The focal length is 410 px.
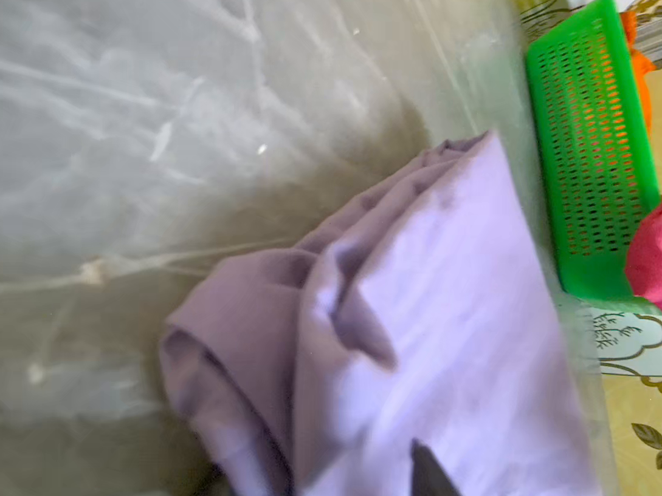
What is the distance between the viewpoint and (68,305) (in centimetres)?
7.6

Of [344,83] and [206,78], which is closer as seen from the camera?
[206,78]

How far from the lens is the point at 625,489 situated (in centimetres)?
63.2

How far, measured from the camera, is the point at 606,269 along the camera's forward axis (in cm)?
42.1

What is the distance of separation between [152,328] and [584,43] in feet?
1.81

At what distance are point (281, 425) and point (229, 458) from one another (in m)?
0.01

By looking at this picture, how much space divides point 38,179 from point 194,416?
0.06 meters

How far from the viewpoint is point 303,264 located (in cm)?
11.5

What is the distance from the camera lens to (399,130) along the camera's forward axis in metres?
0.20

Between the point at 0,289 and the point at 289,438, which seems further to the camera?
the point at 289,438

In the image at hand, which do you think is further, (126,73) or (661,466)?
(661,466)

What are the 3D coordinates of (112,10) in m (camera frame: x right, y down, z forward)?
(-0.051, -0.052, 0.092)

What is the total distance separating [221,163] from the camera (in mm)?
111

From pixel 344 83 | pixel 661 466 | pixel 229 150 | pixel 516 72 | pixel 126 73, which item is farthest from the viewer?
pixel 661 466

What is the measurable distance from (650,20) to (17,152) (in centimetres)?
85.7

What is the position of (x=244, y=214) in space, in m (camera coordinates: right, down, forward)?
(-0.025, -0.009, 0.114)

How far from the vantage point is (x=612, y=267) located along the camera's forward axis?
0.42 m

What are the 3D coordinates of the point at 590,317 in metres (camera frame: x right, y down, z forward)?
(0.380, 0.095, 0.615)

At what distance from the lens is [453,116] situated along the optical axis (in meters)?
0.27

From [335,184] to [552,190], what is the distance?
40.8 cm

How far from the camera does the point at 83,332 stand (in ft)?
0.26

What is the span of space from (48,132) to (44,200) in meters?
0.01

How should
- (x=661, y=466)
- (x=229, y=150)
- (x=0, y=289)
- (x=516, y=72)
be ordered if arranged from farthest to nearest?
(x=661, y=466) → (x=516, y=72) → (x=229, y=150) → (x=0, y=289)
